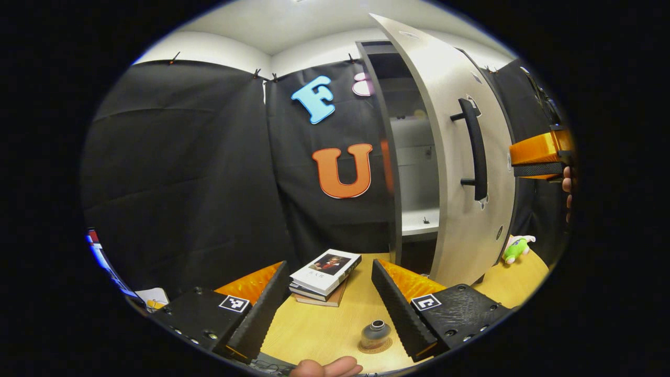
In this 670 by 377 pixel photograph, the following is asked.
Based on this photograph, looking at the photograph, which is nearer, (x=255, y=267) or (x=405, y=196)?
(x=405, y=196)

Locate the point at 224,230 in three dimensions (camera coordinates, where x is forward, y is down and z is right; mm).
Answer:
(649, 215, -512)

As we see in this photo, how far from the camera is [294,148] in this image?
35.01 inches

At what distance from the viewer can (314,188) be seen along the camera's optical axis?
0.887 metres

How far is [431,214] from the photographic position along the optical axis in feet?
1.424

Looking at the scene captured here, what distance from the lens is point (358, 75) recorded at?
29.68 inches

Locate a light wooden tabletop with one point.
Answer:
(324, 328)

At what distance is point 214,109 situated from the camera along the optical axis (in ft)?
1.907

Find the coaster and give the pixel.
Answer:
(375,347)

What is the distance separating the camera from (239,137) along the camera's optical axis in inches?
28.71

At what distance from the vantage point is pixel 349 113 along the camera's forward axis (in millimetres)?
801

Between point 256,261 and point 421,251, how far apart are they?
80.1cm

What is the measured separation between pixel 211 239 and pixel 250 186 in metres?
0.369

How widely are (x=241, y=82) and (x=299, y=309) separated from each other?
4.279ft

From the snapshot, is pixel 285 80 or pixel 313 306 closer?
pixel 313 306

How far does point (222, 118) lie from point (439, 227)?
1.004 meters

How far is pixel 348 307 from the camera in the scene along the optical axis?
45.9 centimetres

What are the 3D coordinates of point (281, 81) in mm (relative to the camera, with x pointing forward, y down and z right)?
(864, -835, -348)

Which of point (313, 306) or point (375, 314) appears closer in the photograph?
point (375, 314)
